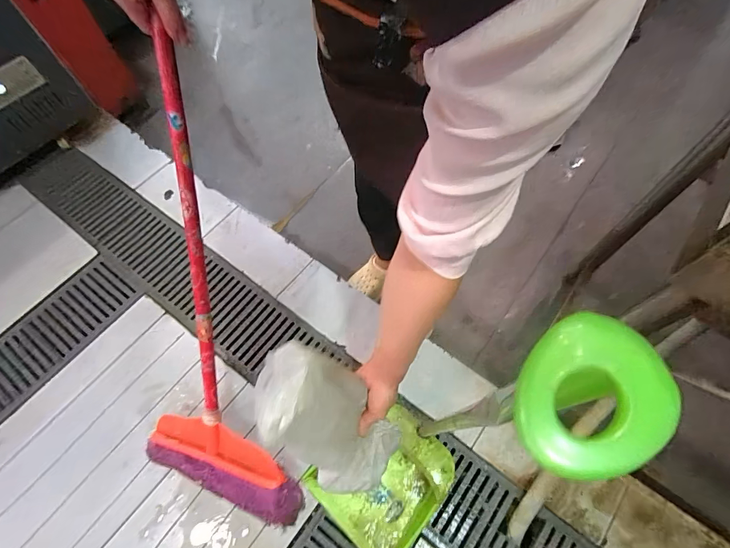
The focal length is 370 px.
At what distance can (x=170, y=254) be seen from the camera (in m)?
1.07

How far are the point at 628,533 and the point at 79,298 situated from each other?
4.606 feet

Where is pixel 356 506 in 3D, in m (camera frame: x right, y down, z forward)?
(-0.018, 0.492, 0.768)

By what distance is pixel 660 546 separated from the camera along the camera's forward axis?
0.73 metres

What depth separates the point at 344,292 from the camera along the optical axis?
39.15 inches

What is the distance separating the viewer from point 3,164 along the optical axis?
1.10 meters

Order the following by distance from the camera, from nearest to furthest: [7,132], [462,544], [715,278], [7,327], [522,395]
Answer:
[522,395] < [715,278] < [462,544] < [7,327] < [7,132]

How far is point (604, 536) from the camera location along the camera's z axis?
735 mm

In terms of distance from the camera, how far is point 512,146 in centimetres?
25.2

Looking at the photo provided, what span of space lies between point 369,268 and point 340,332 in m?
0.28

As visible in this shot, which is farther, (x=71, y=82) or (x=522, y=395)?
(x=71, y=82)

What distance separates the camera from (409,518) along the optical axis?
75.5 centimetres

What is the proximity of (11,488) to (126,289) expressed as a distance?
49.0cm

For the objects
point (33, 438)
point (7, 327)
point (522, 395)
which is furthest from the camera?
point (7, 327)

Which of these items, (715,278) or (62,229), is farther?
(62,229)

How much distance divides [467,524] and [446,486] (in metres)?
0.15

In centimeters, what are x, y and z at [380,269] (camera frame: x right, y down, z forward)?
(5.0, -1.1, 114.5)

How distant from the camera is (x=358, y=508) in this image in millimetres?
767

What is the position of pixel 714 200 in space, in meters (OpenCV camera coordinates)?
(0.925, -0.192, 0.971)

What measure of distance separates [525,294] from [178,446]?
1041 mm

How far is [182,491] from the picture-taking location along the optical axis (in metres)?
0.80

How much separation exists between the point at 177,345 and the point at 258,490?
0.50m
